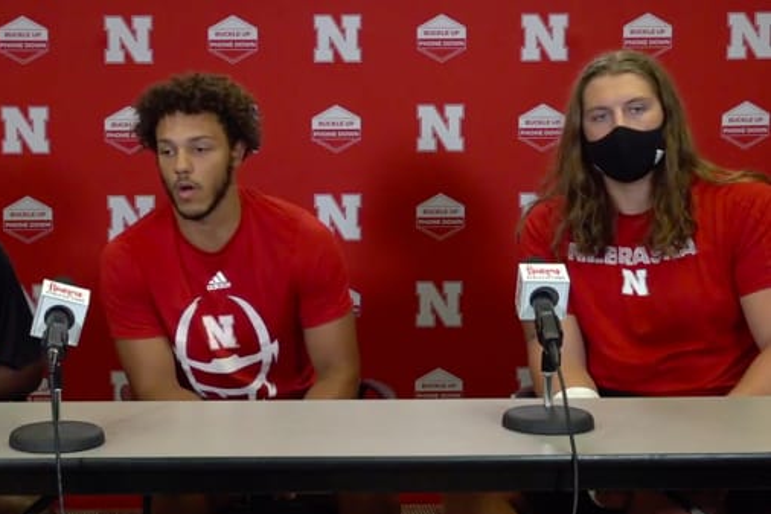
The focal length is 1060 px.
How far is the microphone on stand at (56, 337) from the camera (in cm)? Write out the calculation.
Endpoints: (87, 288), (53, 453)
Real size ~ 26.1 cm
Apparent size = sqrt((87 - 53)**2 + (453 - 288)**2) = 168 px
Depth = focal length * real size / apparent size = 1060 * 26.1 / 168 = 164.7 cm
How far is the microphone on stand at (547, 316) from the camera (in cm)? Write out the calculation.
Endpoints: (546, 262), (545, 435)
Real size ~ 27.6 cm
Apparent size = sqrt((546 - 545)**2 + (435 - 262)**2) = 173 px
Depth = focal length * real size / apparent size = 1060 * 27.6 / 173 = 169.1 cm
